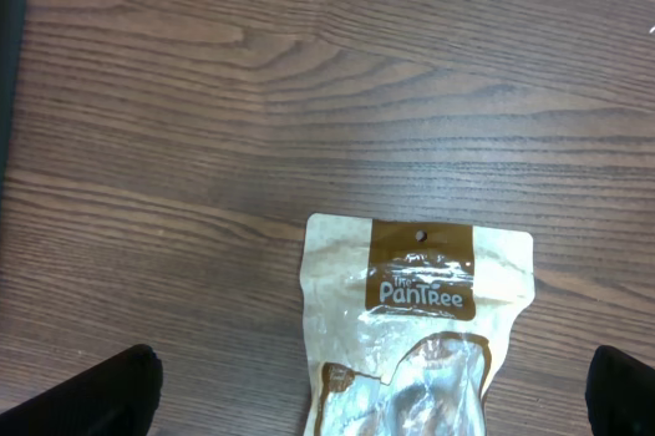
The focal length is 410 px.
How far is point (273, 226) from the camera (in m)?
0.276
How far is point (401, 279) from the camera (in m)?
0.261
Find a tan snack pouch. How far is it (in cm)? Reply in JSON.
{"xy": [419, 287], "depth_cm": 26.0}
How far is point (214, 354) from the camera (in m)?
0.281
